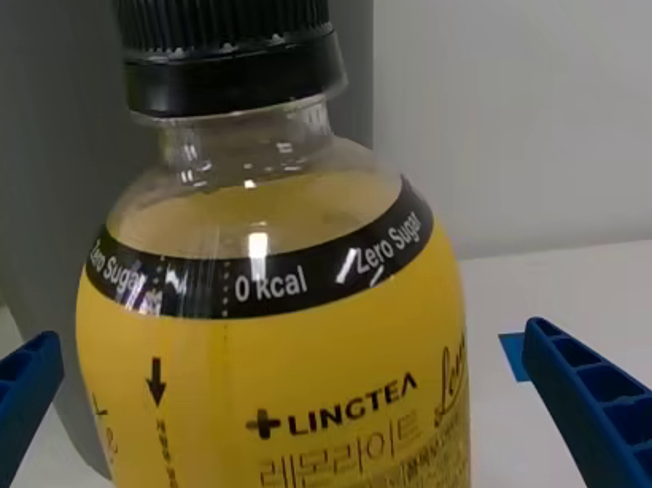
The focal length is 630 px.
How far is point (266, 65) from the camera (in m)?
0.079
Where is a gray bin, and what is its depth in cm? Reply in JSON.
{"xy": [18, 67], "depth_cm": 18.0}
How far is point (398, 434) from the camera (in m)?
0.081
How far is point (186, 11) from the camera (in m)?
0.077
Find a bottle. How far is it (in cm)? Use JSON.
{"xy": [272, 363], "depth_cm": 7.5}
